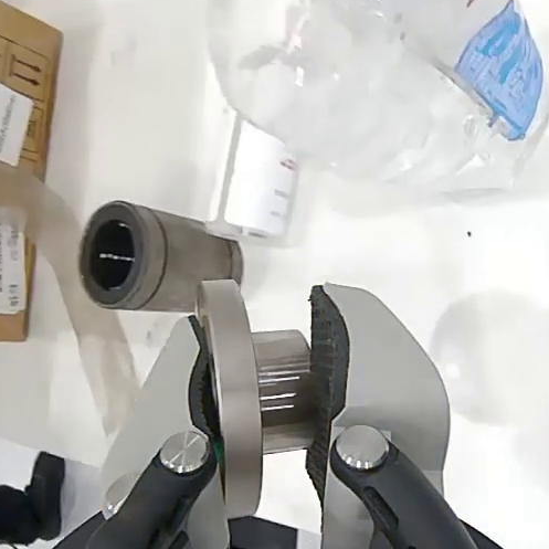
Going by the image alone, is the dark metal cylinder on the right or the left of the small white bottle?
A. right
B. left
B
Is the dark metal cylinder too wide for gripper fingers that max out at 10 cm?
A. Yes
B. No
B
